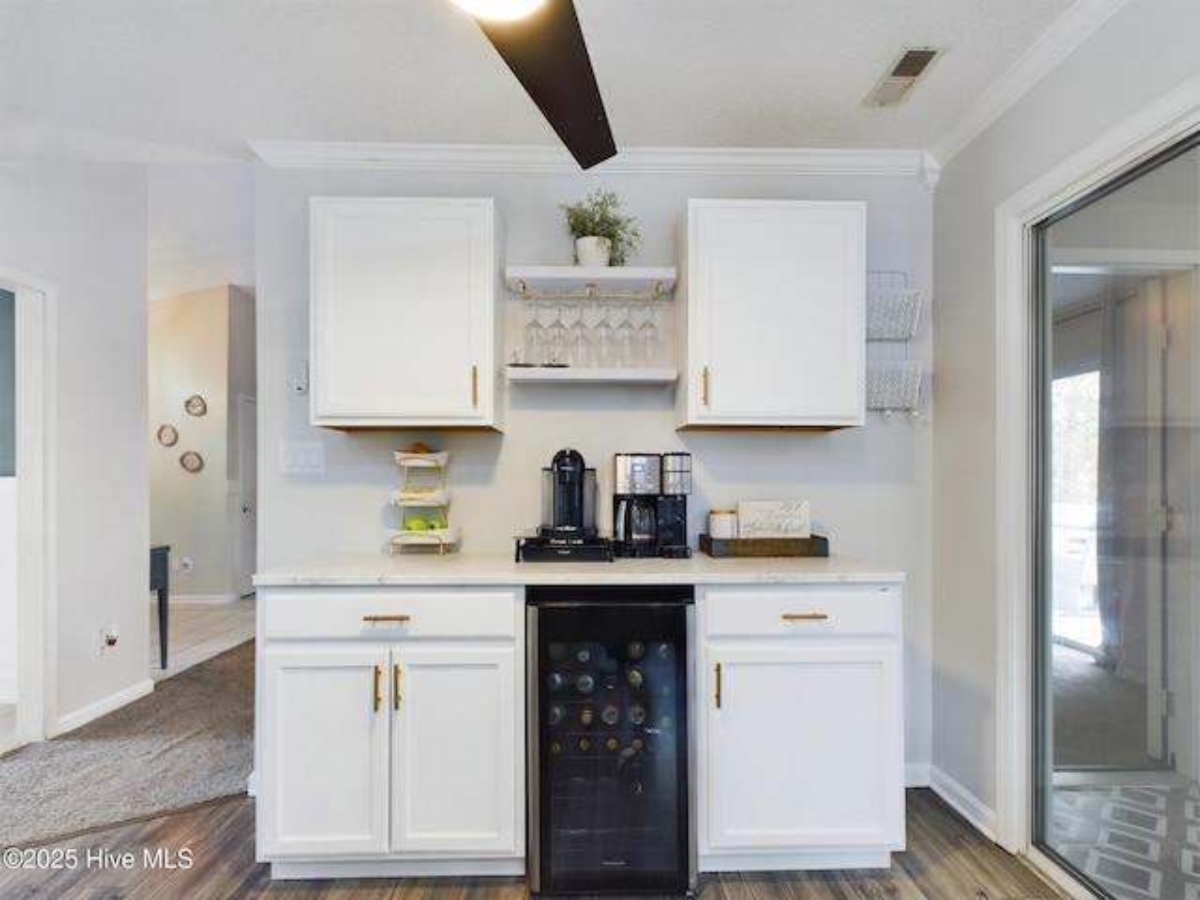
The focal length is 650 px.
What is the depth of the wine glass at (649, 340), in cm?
255.5
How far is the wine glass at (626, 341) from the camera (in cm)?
250.0
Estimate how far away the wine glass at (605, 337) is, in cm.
249.2
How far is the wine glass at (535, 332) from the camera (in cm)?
249.2
